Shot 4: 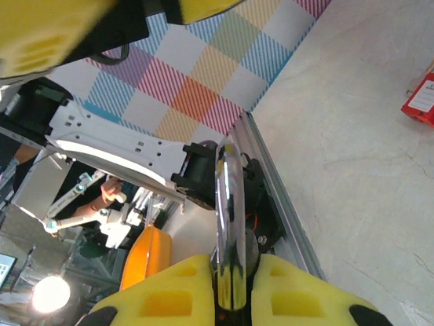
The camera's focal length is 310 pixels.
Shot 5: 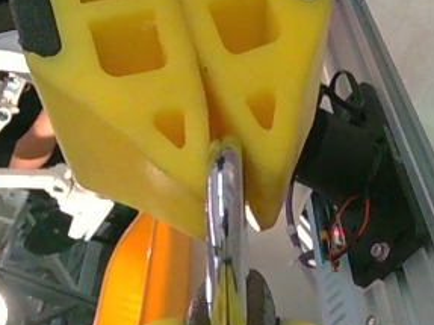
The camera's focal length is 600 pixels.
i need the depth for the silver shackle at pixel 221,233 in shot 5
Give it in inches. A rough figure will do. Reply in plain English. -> Close to 3 inches.
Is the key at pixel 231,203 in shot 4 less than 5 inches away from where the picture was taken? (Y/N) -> Y
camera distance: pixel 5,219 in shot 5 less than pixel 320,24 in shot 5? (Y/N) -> N
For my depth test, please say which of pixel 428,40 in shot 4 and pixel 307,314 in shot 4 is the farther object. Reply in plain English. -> Probably pixel 428,40 in shot 4.
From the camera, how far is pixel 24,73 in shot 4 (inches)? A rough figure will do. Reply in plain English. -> 4 inches from the camera.
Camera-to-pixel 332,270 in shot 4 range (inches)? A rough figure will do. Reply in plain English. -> 13 inches, roughly.
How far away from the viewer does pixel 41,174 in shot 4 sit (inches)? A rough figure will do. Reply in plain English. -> Maybe 38 inches.
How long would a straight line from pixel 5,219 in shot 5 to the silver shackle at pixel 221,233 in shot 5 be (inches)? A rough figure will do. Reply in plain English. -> About 158 inches, straight-line.
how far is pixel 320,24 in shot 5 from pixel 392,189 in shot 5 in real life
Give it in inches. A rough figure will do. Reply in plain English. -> Approximately 14 inches.
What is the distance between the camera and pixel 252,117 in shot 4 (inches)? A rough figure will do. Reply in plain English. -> 28 inches or so.
